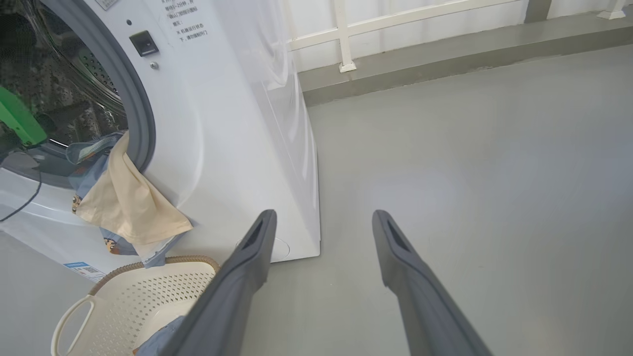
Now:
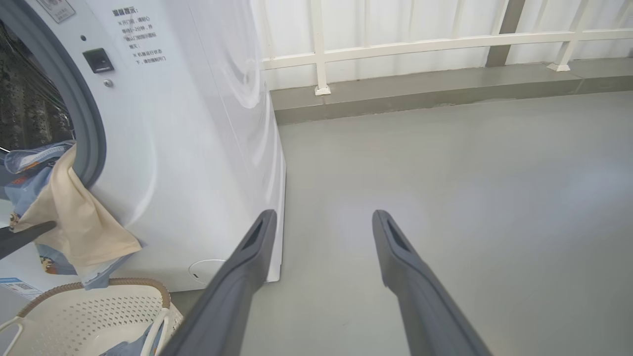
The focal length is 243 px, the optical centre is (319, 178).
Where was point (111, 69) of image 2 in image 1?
[156, 51]
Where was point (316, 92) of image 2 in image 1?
[341, 69]
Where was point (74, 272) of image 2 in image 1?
[134, 252]
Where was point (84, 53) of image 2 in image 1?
[130, 38]
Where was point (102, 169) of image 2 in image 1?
[153, 153]
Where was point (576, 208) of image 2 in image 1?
out of view
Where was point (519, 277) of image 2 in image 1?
[576, 242]
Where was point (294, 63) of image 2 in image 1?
[318, 41]
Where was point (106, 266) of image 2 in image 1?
[162, 245]
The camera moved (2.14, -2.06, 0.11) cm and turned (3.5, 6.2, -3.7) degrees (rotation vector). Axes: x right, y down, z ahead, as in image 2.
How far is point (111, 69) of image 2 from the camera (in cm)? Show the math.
Match in image 1: (156, 51)
Lens distortion: too large to triangulate
Estimated depth ≈ 23.3 cm
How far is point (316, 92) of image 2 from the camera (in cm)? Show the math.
Match in image 1: (341, 69)
Lens distortion: small
With the camera's turn undone = (341, 69) rotated by (-3.5, -6.2, 3.7) degrees = (321, 88)
Parallax in x = 321 - 316 = 5 px, too small to triangulate
Estimated depth ≈ 102.8 cm
